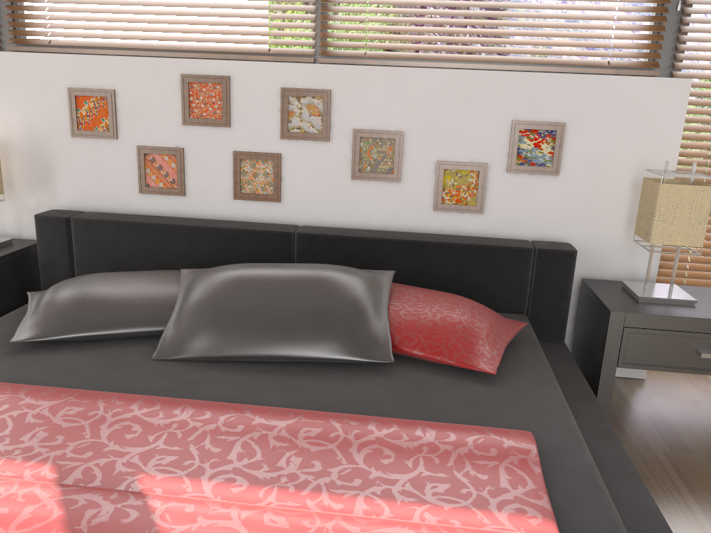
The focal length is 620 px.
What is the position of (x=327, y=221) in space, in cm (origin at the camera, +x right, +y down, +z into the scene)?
(-12, -19, 256)

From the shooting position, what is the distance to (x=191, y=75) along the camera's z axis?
96.7 inches

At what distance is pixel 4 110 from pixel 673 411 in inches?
116

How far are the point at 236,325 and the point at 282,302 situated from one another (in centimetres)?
15

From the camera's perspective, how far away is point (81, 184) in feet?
8.65

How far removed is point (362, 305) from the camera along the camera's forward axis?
1881mm

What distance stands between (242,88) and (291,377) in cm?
128

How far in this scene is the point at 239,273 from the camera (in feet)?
6.40

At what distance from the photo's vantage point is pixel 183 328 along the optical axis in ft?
6.10

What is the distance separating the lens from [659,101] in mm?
2299

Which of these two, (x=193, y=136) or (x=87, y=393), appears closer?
(x=87, y=393)

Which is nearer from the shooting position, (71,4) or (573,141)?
(573,141)

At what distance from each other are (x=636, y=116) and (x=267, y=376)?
5.50 ft

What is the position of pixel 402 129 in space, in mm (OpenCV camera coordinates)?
(185, -541, 2428)

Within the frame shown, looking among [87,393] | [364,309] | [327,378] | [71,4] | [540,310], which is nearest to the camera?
[87,393]

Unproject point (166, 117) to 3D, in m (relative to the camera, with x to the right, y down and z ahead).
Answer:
(-0.77, -0.61, 2.52)

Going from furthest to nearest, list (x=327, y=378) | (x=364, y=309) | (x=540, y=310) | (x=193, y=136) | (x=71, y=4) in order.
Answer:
(x=71, y=4) → (x=193, y=136) → (x=540, y=310) → (x=364, y=309) → (x=327, y=378)

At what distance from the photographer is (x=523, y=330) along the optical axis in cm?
219

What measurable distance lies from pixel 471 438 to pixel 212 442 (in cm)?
58

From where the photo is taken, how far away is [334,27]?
103 inches

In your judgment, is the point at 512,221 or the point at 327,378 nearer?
the point at 327,378

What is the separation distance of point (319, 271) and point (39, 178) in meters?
1.48

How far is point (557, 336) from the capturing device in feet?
7.82
